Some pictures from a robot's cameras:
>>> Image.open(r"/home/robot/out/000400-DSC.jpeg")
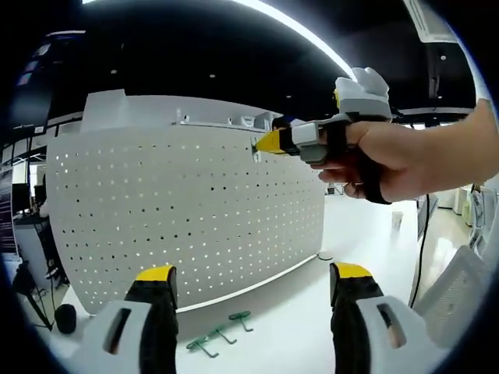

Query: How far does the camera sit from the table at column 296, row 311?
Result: 267 mm
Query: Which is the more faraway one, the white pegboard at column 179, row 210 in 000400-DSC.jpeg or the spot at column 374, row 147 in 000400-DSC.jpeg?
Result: The white pegboard at column 179, row 210 in 000400-DSC.jpeg
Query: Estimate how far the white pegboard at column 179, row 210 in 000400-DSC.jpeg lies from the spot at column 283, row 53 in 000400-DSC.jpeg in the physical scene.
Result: 2660 mm
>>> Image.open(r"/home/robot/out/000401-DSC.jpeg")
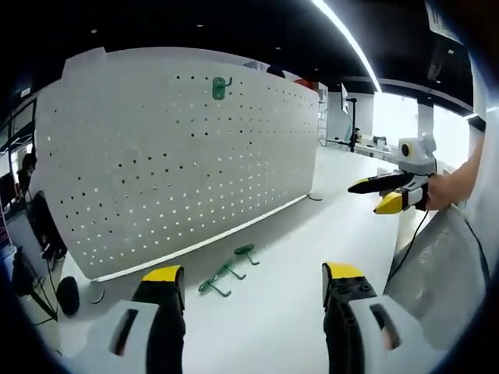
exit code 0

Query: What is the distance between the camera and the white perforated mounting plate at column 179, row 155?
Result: 252 mm
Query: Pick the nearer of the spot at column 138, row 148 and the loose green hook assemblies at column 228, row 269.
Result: The spot at column 138, row 148
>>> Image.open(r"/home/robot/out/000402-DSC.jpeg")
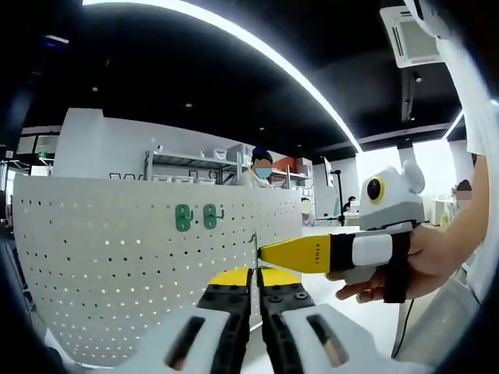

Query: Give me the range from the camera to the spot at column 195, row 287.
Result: 243 mm
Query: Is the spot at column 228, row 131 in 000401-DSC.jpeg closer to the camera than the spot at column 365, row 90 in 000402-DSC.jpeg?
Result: Yes
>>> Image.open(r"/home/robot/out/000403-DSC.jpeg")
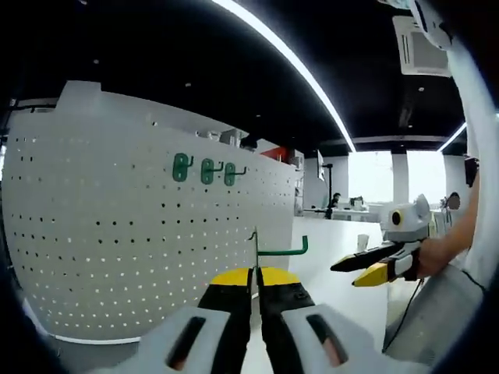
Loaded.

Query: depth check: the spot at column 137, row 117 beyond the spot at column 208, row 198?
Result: Yes
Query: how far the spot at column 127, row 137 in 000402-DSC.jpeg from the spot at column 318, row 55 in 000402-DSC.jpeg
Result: 3117 mm
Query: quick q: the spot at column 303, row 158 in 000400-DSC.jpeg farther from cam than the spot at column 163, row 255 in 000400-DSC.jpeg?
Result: No
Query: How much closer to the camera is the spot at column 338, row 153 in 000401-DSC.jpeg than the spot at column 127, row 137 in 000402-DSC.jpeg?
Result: 454 mm
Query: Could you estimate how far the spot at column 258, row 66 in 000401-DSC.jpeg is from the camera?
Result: 2262 mm
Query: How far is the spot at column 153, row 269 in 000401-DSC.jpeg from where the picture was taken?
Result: 256 mm
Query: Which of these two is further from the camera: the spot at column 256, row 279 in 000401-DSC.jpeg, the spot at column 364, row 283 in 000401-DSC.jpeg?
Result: The spot at column 256, row 279 in 000401-DSC.jpeg
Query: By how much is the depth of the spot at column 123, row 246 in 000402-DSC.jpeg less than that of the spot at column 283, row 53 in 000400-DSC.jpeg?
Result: 1633 mm
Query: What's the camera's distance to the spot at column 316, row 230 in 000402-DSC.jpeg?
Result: 1755 mm
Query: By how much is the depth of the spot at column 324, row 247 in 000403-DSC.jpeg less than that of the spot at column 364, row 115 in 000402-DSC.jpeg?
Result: 2123 mm
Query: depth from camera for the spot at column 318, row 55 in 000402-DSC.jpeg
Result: 1553 mm
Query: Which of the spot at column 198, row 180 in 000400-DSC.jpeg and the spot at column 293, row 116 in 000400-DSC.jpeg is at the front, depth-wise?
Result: The spot at column 198, row 180 in 000400-DSC.jpeg
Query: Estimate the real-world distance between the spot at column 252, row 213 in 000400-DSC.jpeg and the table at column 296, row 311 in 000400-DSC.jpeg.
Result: 238 mm
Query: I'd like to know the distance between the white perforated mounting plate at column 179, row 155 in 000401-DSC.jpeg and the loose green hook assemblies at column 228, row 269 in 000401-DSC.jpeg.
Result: 217 mm
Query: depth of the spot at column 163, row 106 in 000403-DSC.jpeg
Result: 2294 mm
